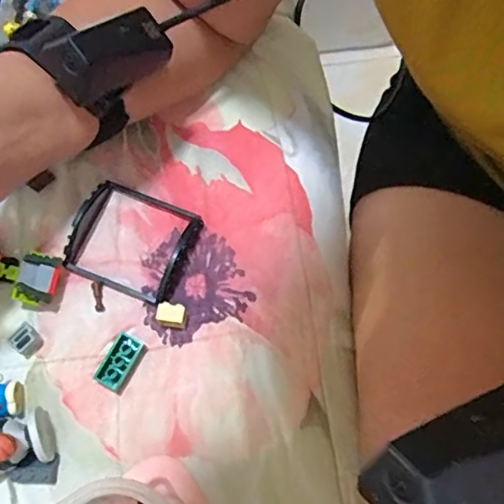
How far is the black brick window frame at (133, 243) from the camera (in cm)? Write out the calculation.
Endpoints: (73, 220), (185, 264)
Real size ≈ 7.5 cm
Size in pixels = √((185 − 73)² + (264 − 220)²) = 120 px
Focal length ≈ 570 px
Distance = focal length × real size / size in pixels = 570 × 7.5 / 120 = 35.6 cm
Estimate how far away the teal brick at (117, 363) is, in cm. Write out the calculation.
Endpoints: (135, 337), (105, 388)
Real size ≈ 3.5 cm
Size in pixels = √((135 − 105)² + (388 − 337)²) = 59 px
Distance = focal length × real size / size in pixels = 570 × 3.5 / 59 = 33.8 cm
